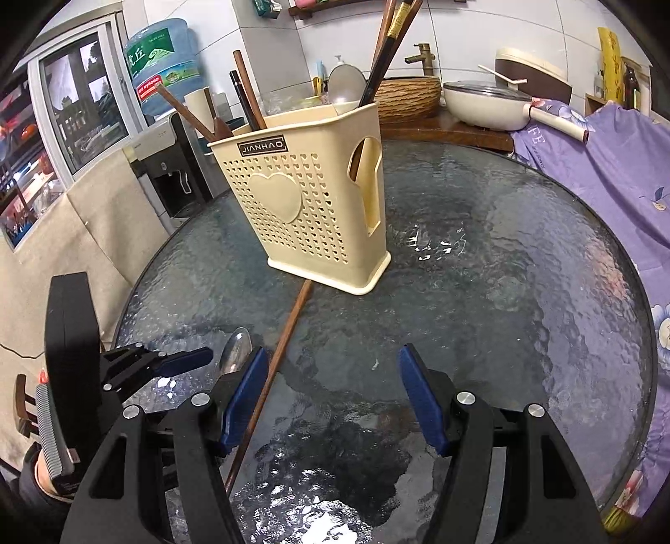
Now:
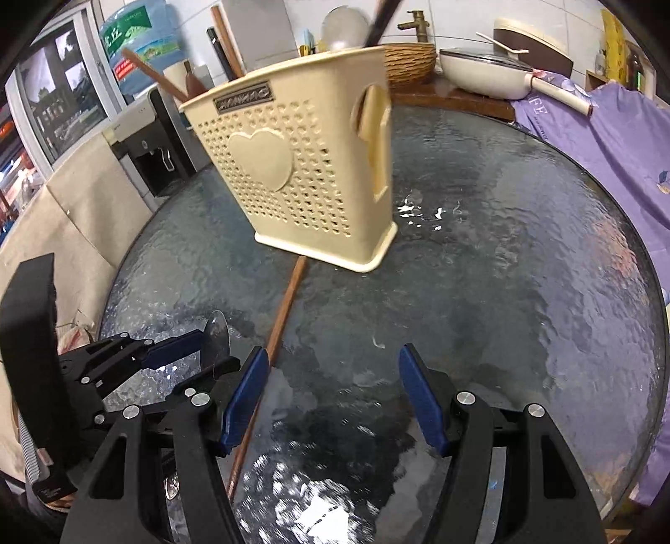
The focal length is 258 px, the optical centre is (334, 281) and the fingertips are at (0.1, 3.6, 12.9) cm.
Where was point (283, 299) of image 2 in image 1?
[289, 316]
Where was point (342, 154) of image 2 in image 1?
[341, 197]
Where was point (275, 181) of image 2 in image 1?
[287, 215]
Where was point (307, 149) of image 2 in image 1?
[313, 191]
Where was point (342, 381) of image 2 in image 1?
[341, 390]
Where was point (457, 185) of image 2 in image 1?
[452, 217]
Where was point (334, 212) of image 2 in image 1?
[335, 243]
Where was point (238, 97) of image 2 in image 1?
[258, 144]
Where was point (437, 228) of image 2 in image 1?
[427, 257]
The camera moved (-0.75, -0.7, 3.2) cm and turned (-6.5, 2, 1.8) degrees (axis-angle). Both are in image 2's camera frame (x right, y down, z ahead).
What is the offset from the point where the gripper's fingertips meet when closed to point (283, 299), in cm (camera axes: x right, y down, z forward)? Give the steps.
Match in image 1: (289, 316)
Lens distortion: too large to triangulate
Estimated depth: about 20.5 cm
Right of the camera: about -4.2 cm
Down from the camera: about 1.4 cm
Offset = (right, down, depth) - fingertips = (-4.2, 1.4, 20.5) - (0.1, 3.6, 12.9) = (-4.3, -2.2, 7.6) cm
Between the fingers? no
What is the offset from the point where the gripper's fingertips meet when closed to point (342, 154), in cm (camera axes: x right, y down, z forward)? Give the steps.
Match in image 1: (341, 197)
Lens distortion: too large to triangulate
Estimated depth: about 12.1 cm
Right of the camera: about 0.4 cm
Down from the camera: about -6.5 cm
Offset = (right, down, depth) - fingertips = (0.4, -6.5, 12.1) - (0.1, 3.6, 12.9) = (0.3, -10.1, -0.8) cm
Between the fingers? no
